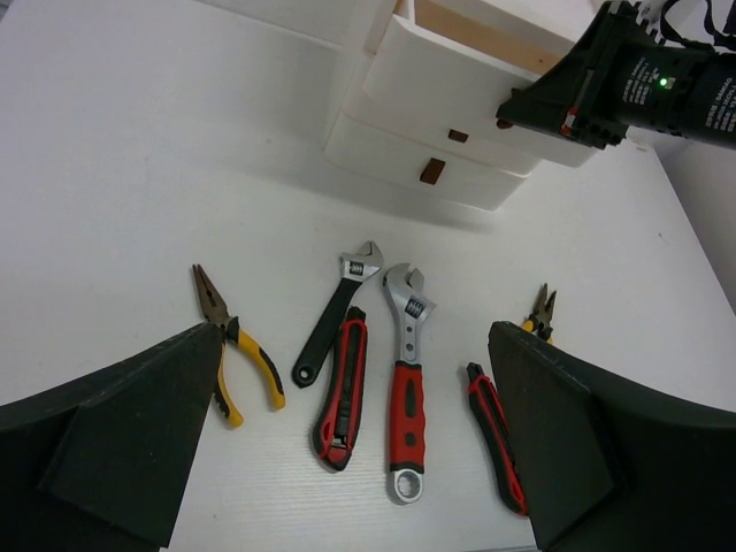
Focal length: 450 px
**So how far away from us is the black-handled wrench at (332, 316) in this picture (cm)?**
~46 centimeters

**Find the depth of the red-handled wrench at (407, 381). (Unit: cm)**
~45 centimeters

**what depth is the spot at (439, 501) at
(Unit: cm)**
~42 centimeters

**Please tell me the depth of the spot at (572, 129) as seen from the camera. (Unit: cm)**
~35 centimeters

**How far into the scene is the spot at (412, 322), counting from the camera (cm)?**
~49 centimeters

**Depth-wise, how much farther is the spot at (544, 170) than the spot at (539, 17) (cm)?**
~30 centimeters

